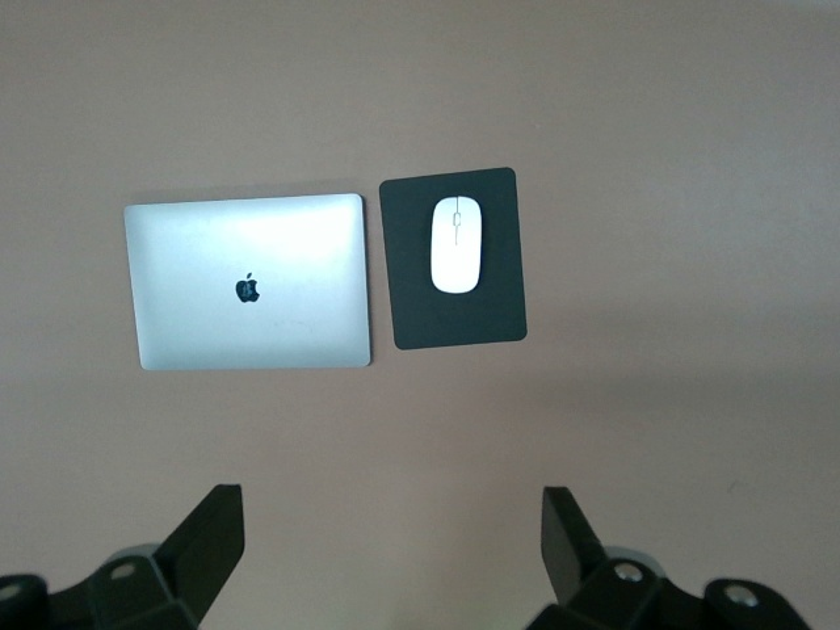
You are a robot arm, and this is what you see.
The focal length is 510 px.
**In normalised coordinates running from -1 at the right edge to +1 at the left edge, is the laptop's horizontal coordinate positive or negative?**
Positive

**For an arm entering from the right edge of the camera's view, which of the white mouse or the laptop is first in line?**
The white mouse

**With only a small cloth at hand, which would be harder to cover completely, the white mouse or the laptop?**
The laptop

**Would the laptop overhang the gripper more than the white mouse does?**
Yes

